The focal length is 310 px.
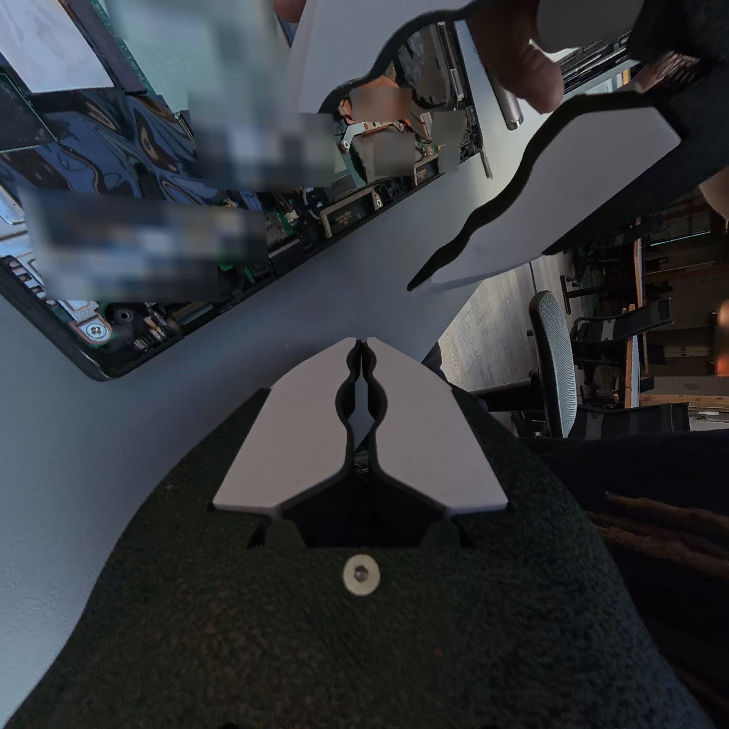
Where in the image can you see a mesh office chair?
(552, 363)

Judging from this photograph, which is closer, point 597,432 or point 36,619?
point 36,619

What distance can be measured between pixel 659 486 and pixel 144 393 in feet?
0.705

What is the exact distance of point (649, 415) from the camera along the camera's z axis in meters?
1.774

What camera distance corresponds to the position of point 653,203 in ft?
0.297

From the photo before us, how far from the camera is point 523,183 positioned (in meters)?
0.097

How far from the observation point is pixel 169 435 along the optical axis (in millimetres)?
102

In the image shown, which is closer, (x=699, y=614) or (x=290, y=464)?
(x=290, y=464)

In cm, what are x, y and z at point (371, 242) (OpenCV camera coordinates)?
(0.4, -7.1, 17.9)

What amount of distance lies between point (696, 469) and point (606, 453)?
3.5cm

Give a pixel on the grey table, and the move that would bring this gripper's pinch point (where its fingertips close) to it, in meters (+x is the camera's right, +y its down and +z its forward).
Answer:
(118, 453), offset (-0.074, 0.037, -0.050)

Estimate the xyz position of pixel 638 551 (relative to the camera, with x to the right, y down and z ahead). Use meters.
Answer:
(0.106, 0.072, 0.118)

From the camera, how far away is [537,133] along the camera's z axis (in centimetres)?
9.4

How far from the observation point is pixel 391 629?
4.3 cm

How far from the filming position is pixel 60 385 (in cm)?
8.4

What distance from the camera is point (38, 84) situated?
0.074 meters

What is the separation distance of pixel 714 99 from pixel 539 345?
1.223 ft

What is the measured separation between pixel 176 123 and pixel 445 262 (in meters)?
0.101

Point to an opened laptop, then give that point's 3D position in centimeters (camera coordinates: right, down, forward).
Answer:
(98,138), at (-7.2, -6.1, 8.3)

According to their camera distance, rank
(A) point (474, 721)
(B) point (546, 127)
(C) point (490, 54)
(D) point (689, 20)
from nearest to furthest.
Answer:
(A) point (474, 721) < (D) point (689, 20) < (B) point (546, 127) < (C) point (490, 54)
